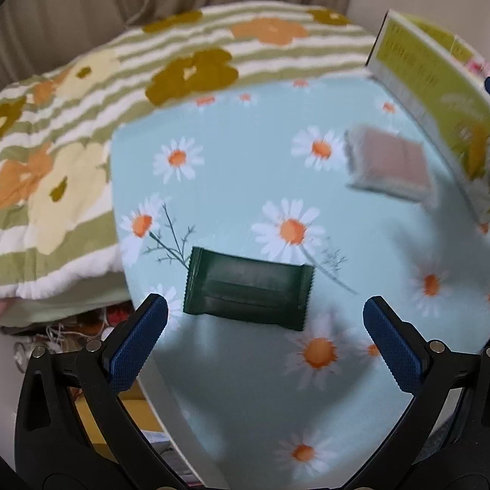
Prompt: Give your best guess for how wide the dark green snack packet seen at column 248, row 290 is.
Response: approx. 0.051 metres

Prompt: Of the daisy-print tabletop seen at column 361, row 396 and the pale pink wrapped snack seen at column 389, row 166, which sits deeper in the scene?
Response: the pale pink wrapped snack

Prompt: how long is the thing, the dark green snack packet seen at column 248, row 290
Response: approx. 0.098 metres

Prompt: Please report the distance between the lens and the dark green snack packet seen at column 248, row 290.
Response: approx. 0.176 metres

